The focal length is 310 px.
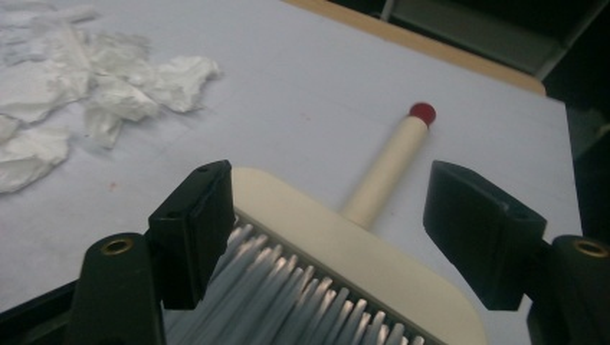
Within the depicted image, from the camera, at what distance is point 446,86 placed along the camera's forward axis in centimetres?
31.7

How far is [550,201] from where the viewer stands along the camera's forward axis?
0.764ft

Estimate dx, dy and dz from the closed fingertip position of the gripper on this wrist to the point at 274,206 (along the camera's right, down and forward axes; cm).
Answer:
(-2.5, 1.0, 5.7)

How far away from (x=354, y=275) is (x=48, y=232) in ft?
0.523

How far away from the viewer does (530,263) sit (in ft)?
0.227

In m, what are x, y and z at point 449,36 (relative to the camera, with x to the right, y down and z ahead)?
(0.674, -0.633, 1.435)

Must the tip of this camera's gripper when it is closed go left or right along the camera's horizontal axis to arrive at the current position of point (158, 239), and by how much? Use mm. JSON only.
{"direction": "left", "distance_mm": 41}

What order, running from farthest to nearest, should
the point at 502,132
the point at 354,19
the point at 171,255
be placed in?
the point at 354,19
the point at 502,132
the point at 171,255

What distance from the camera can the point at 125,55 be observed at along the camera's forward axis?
0.875 feet

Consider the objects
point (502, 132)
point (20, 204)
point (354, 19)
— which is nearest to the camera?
point (20, 204)

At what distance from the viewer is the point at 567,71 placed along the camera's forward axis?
1.333m

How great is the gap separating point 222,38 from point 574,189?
0.339m

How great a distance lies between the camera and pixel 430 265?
18.6 centimetres

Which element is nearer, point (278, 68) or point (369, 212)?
point (369, 212)

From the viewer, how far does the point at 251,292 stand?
14.3 centimetres

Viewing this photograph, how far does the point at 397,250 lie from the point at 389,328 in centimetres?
3.7

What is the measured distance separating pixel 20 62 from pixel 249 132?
0.190m

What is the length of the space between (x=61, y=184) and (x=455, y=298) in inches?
8.79

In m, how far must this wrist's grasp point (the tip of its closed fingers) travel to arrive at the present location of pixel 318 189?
0.096

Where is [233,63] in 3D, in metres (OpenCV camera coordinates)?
(-0.064, -0.101, 0.287)

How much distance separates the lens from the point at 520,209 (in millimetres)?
70

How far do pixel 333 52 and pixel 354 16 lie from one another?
149mm

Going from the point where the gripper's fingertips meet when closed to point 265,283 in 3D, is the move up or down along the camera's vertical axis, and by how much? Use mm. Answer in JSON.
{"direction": "down", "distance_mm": 44}

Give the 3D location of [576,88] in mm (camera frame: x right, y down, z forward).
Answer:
(1214, -379, 1381)

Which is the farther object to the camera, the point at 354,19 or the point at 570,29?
the point at 570,29

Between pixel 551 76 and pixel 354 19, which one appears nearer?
pixel 354 19

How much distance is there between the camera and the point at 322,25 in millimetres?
365
